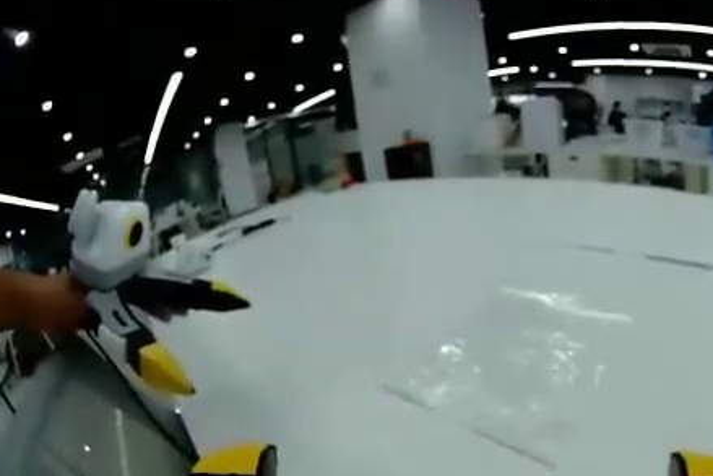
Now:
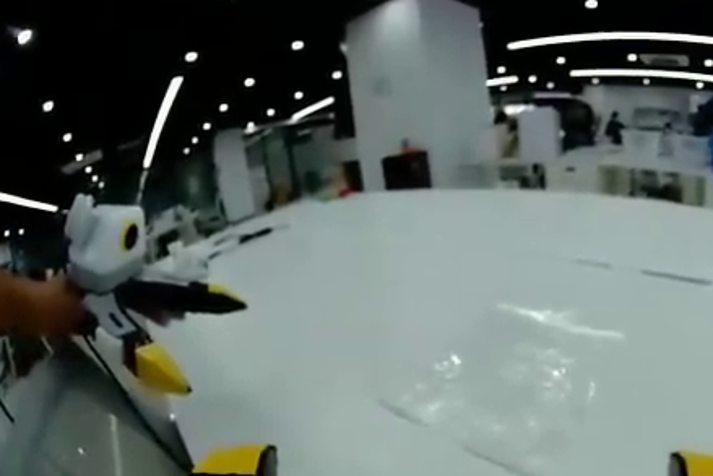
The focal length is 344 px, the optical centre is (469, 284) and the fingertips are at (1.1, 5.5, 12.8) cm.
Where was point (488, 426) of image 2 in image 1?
[496, 410]
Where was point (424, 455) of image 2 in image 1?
[430, 440]
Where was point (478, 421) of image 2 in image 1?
[484, 405]
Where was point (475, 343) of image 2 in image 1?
[479, 328]
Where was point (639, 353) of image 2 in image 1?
[644, 336]
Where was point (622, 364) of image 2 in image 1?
[628, 347]
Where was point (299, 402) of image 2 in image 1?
[304, 392]
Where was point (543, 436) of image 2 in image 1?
[550, 419]
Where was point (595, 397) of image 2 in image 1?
[601, 380]
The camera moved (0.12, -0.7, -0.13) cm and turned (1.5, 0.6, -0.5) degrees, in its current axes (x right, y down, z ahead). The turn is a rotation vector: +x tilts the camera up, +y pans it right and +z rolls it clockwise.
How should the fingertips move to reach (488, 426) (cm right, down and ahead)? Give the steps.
Match in image 1: (496, 410)
Lens distortion: small
Corrected for the turn = (496, 410) rotated by (-1.5, -0.6, 0.5) degrees = (491, 420)
Shift in y = 420 - 426 = -6 px, too small to triangulate
Depth by eye: about 25.8 cm
Right of the camera: about 1.5 cm
Down from the camera: about 11.3 cm
Offset = (right, down, depth) - fingertips = (1.5, 11.3, 25.8) - (1.1, 5.5, 12.8) = (0.4, 5.8, 13.0) cm
Would the fingertips close on that exact spot? no
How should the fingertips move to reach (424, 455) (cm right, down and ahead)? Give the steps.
Match in image 1: (430, 440)
Lens distortion: too large to triangulate
Depth by eye: about 23.5 cm
Right of the camera: about -3.4 cm
Down from the camera: about 12.9 cm
Offset = (right, down, depth) - fingertips = (-3.4, 12.9, 23.5) - (1.1, 5.5, 12.8) = (-4.5, 7.4, 10.7) cm
Would the fingertips close on that exact spot? no
